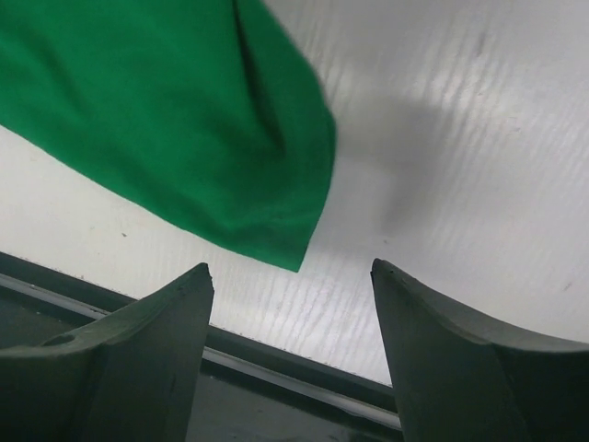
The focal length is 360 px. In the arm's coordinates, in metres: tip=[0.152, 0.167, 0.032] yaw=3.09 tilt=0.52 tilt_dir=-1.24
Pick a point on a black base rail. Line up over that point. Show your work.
Black base rail: at (276, 368)
Going straight down, the gripper lands at: (298, 244)
Offset right in the picture ≈ -0.014 m
Offset up in the picture ≈ -0.086 m
Picture right, in the arm's axes = (cos(yaw), sin(yaw)) = (cos(3.09), sin(3.09)) = (-0.999, 0.052)
Picture up, in the arm's axes = (-sin(yaw), cos(yaw)) = (-0.052, -0.999)
Move = offset right * picture right + offset up * picture up = -0.014 * (-0.999, 0.052) + (-0.086) * (-0.052, -0.999) = (0.018, 0.085) m
New position = tip + move = (0.152, 0.167) + (0.018, 0.085) = (0.170, 0.252) m
Distance to move = sqrt(0.018^2 + 0.085^2) = 0.087 m
Lined up before moving (within 0.02 m)? 0.087 >= 0.02, so no
